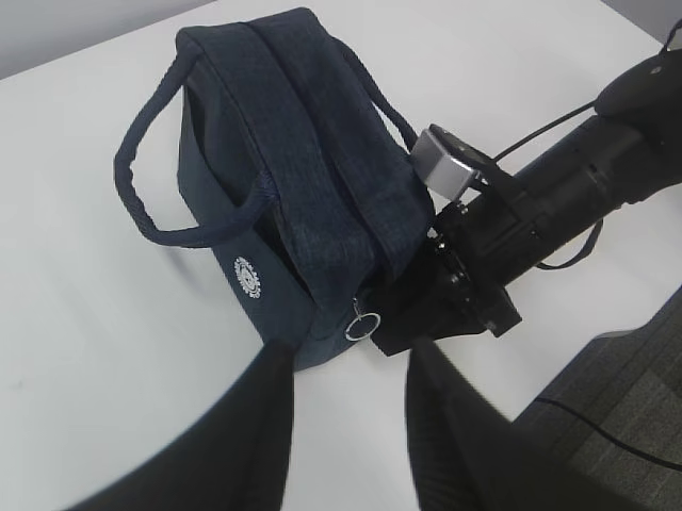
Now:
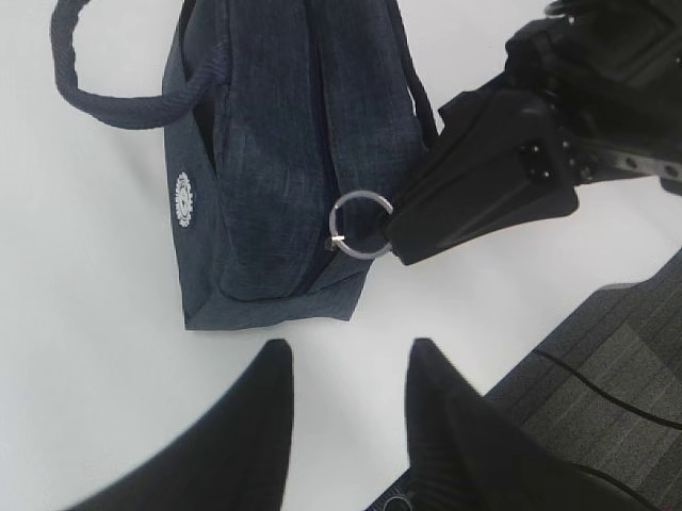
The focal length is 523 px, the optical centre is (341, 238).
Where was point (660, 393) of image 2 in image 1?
out of view
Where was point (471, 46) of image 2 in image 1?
[461, 119]
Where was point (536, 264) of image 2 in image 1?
[534, 316]
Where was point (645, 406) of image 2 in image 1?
[677, 455]
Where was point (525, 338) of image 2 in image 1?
[528, 387]
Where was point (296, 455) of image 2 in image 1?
[315, 507]
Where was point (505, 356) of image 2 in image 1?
[510, 405]
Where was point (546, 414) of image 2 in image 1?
[575, 468]
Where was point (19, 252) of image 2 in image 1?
[63, 326]
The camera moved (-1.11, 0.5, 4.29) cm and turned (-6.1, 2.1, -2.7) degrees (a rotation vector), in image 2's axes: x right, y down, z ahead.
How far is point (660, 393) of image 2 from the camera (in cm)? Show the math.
Same point in image 1: out of view, so can't triangulate
Depth ≈ 130.2 cm
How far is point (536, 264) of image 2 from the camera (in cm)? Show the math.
Same point in image 1: (534, 316)
Lens distortion: small
Corrected for the turn = (534, 316) rotated by (6.1, -2.1, 2.7) degrees = (508, 267)
Disparity in x = 508 − 536 = -28 px
Pixels from centre = 508 − 341 = 167 px
Depth = (focal length × move right − pixels from centre × move ahead) ÷ disparity = (523 × (-1.11) − 167 × 4.29) ÷ (-28) = (-580.53 − 716.43) ÷ (-28) = -1296.96 ÷ (-28) = 46.3 cm
